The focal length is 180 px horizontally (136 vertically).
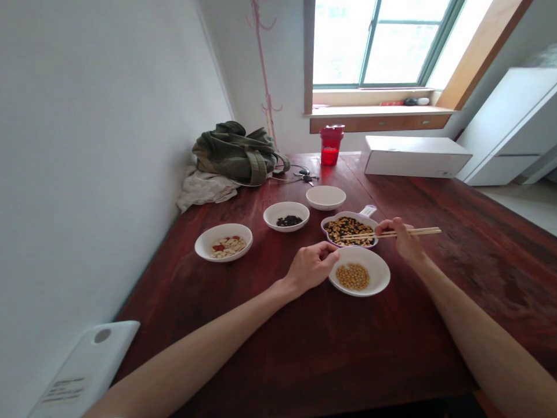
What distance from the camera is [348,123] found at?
5.823 ft

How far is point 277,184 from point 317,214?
0.801ft

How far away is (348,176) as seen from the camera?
0.709 metres

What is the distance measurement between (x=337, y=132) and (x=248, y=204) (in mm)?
503

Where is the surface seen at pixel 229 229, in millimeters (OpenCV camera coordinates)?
(-119, 66, 477)

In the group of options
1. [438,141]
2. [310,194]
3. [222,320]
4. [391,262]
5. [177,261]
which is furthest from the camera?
[438,141]

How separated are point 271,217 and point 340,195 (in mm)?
216

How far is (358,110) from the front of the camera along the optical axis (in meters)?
1.720

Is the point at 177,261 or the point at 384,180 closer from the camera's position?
the point at 177,261

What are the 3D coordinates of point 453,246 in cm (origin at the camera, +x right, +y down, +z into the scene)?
(43.3, 12.4, 40.2)

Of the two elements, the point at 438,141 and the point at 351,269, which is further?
the point at 438,141

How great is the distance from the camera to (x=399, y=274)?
37.7 cm

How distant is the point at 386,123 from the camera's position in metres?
1.767

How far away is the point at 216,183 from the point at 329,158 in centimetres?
46.6

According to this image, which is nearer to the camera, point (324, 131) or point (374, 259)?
point (374, 259)

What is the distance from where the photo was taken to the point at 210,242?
0.465 m

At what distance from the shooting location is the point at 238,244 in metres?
0.457

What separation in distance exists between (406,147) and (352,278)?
2.115 feet

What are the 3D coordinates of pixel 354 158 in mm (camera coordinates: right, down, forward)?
(375, -335, 860)

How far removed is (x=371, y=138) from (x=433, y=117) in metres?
1.774

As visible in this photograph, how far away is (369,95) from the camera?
1.808 m

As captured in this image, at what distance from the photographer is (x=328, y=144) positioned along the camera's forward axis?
722mm

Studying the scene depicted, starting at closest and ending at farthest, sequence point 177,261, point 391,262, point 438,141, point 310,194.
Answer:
point 391,262 → point 177,261 → point 310,194 → point 438,141
